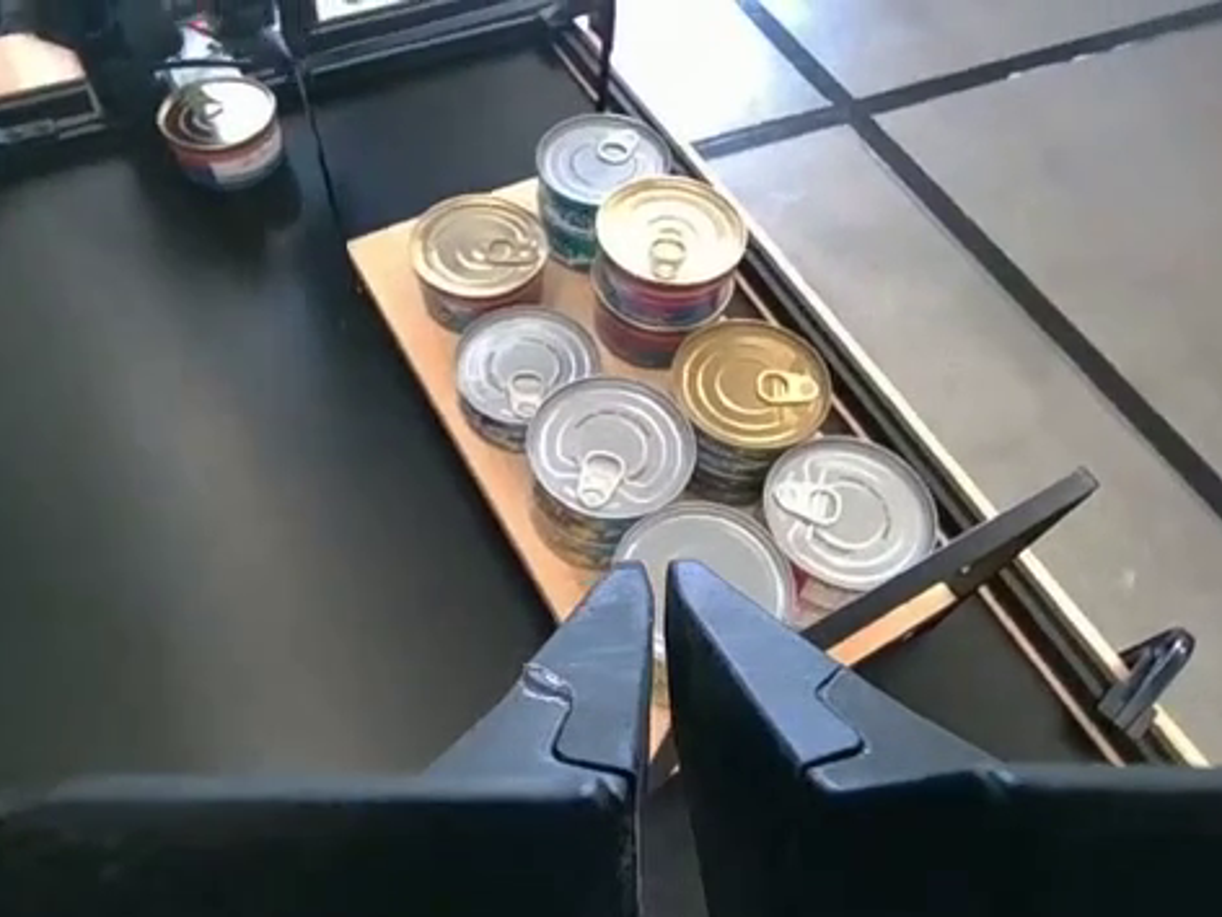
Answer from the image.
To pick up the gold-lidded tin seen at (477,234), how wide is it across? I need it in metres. About 0.081 metres
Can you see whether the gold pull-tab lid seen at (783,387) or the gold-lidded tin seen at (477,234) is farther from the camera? The gold-lidded tin
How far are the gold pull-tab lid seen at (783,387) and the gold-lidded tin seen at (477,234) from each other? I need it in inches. About 8.5 inches
